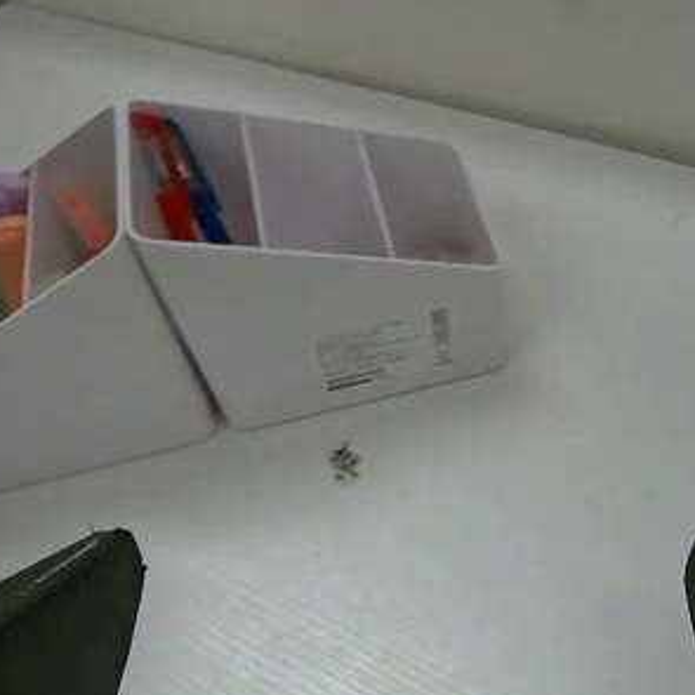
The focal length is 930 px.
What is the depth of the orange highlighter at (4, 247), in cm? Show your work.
Actual size ≈ 4.0 cm
Endpoints: (4, 217), (4, 305)
Size in pixels = 305 - 217 = 88 px
Distance from the camera = focal length × actual size / size in pixels = 930 × 4.0 / 88 = 42.3 cm
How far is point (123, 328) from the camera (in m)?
0.383
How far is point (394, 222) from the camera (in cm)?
46.5
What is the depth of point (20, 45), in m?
0.694
